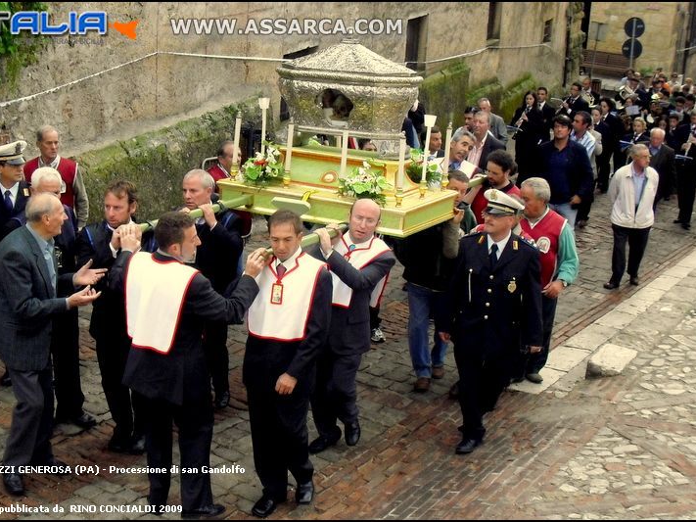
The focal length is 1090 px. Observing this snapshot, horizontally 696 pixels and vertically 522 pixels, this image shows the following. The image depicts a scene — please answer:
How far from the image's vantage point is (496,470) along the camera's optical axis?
7048 millimetres

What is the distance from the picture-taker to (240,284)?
6078mm

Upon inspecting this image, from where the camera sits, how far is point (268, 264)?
6242 millimetres

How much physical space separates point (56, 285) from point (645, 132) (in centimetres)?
1216

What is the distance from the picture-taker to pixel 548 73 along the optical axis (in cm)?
2466

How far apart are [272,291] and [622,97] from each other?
1682cm

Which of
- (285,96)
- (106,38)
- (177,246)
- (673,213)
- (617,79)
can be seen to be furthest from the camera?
(617,79)

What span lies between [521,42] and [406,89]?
14.9m

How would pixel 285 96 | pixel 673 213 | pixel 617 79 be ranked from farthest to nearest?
pixel 617 79 → pixel 673 213 → pixel 285 96

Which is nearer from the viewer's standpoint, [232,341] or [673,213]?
[232,341]

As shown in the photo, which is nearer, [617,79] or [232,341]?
[232,341]

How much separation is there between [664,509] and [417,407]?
2.20 meters

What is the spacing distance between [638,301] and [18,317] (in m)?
7.00

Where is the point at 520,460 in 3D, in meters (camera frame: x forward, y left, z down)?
(7.18, -1.14, 1.32)

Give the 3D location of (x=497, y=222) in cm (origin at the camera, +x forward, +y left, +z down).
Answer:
(724, -100, -25)

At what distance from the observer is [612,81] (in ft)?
107

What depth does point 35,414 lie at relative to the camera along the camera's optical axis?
640cm

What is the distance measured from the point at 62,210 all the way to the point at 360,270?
1.90 meters

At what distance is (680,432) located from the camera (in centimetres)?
755

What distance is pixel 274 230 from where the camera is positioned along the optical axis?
20.1 feet

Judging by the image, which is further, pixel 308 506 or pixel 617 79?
pixel 617 79

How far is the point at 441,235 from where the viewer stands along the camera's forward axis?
8472 mm

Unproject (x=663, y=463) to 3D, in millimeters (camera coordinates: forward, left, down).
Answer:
(7041, -2048, 1317)
